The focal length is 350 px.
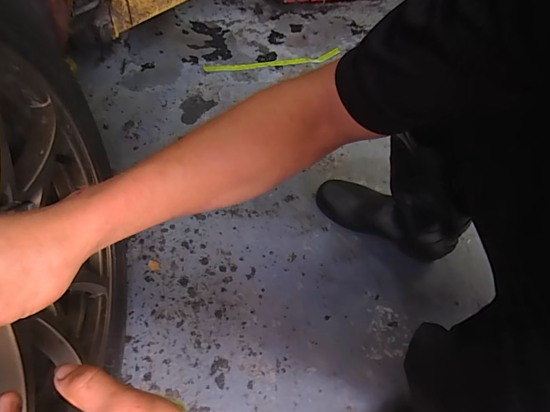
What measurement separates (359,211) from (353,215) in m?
0.012

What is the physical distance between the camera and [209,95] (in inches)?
34.25

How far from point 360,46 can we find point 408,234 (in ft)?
1.386

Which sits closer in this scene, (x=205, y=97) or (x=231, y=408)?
(x=231, y=408)

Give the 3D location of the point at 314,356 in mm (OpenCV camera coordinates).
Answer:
(65, 251, 589)

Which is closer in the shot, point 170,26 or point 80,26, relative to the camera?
point 80,26

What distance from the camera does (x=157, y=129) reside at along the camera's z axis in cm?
80.3

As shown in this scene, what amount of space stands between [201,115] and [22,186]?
0.528m

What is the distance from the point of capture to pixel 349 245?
0.699m

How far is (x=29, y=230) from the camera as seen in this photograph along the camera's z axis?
0.210 metres

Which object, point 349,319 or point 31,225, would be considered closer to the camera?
point 31,225

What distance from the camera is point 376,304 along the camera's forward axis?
2.123ft

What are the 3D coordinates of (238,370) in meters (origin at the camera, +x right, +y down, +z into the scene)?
(-0.061, 0.269, 0.565)

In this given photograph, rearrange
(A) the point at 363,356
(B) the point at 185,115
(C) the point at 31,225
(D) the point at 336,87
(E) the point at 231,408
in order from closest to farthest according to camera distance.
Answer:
(C) the point at 31,225 → (D) the point at 336,87 → (E) the point at 231,408 → (A) the point at 363,356 → (B) the point at 185,115

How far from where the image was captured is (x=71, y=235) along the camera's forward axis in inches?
8.73

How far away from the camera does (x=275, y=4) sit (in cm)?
106.9

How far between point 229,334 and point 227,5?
951 mm

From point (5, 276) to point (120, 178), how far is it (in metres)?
0.097

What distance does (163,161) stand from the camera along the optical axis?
26.7 cm

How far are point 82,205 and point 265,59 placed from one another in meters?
0.845

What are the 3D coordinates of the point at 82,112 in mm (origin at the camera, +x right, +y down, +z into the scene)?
(-273, -133, 469)

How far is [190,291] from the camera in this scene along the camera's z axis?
0.624 m

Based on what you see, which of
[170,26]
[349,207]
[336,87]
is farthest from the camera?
[170,26]
